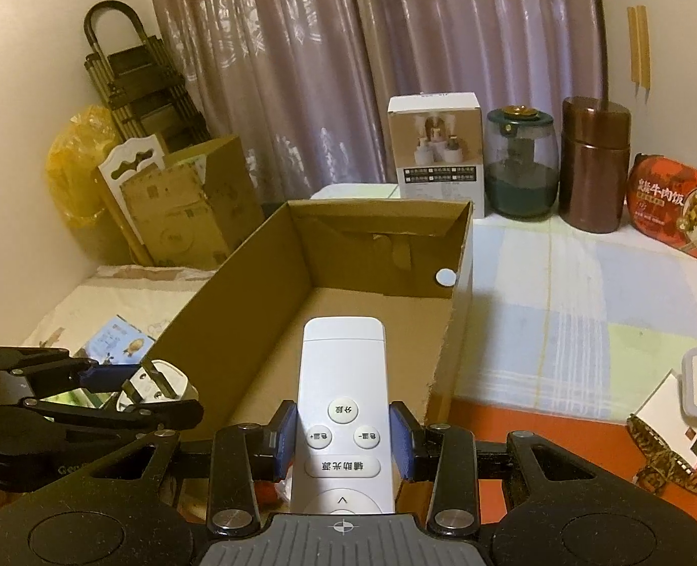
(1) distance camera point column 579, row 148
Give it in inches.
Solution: About 17.5 in.
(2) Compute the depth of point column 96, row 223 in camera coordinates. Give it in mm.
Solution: I'd estimate 1265 mm.
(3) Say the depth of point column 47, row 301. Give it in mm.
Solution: 1209 mm.
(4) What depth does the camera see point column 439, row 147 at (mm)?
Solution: It's roughly 511 mm from the lens.
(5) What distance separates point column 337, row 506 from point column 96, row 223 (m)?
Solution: Just about 1.565 m.
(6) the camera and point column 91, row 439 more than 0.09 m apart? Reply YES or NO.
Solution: YES
